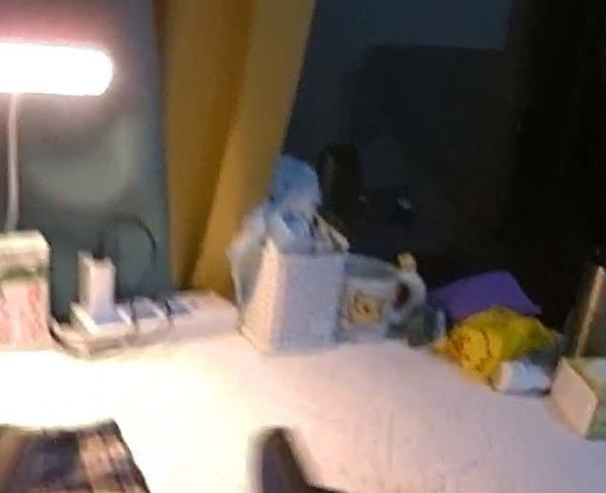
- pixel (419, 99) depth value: 1150 millimetres
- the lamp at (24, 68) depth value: 411 millimetres
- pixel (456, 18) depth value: 1159 millimetres
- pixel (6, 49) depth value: 388 millimetres
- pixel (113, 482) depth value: 324 millimetres
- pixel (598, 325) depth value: 625 millimetres
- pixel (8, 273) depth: 497 millimetres
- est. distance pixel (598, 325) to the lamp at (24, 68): 669 millimetres
